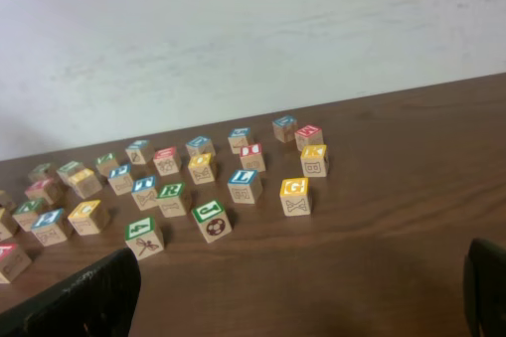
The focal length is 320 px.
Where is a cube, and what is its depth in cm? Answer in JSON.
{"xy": [215, 227], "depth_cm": 34.7}
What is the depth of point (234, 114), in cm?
62.8
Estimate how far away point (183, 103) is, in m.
0.616
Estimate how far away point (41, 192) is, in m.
0.467
